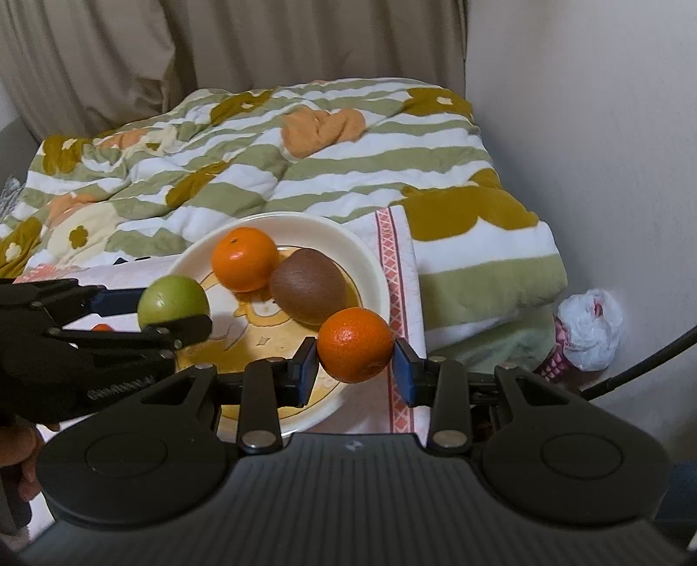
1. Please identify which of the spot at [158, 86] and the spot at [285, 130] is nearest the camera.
The spot at [285, 130].
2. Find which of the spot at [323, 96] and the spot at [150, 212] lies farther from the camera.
The spot at [323, 96].
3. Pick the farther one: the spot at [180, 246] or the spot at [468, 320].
The spot at [180, 246].
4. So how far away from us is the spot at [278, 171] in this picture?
28.2 in.
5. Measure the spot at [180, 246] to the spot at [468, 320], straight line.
20.5 in.
